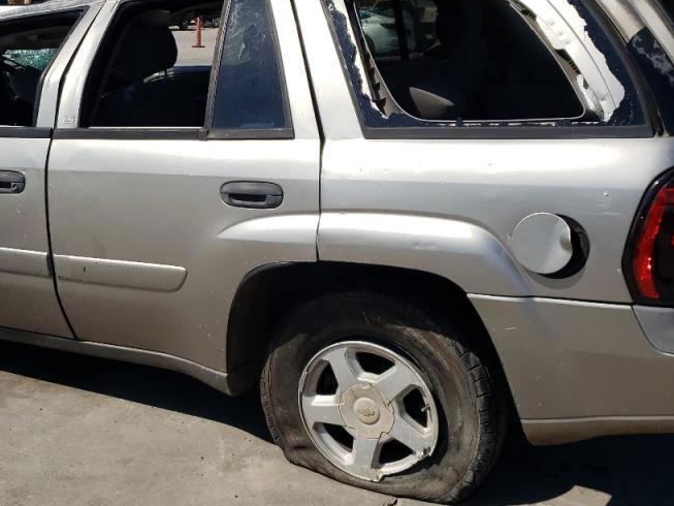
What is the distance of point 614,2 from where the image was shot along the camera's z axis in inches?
127

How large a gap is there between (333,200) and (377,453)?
0.88 m

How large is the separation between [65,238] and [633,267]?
2005 mm

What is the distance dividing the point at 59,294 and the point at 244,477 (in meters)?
0.98

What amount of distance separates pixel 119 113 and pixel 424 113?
1.18 m

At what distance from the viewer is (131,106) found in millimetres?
4035

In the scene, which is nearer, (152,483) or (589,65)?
(589,65)

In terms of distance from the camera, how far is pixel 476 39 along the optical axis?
4206 millimetres

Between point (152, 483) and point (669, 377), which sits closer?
point (669, 377)

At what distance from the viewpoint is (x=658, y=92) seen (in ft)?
10.3

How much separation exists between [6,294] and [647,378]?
239 centimetres

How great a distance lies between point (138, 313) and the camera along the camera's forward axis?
395cm

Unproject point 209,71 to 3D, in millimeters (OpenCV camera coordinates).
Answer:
(-525, -744, 4488)

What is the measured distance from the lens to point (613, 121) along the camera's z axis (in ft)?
10.4

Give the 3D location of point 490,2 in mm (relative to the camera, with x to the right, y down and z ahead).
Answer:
(577, -946, 4219)

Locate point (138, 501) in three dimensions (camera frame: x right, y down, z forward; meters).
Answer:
(-0.66, 0.83, 3.67)

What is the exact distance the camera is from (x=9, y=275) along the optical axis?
13.7 ft

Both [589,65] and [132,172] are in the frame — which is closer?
[589,65]

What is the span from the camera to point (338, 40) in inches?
140

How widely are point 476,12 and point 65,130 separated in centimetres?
160

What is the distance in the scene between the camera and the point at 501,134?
3277 millimetres
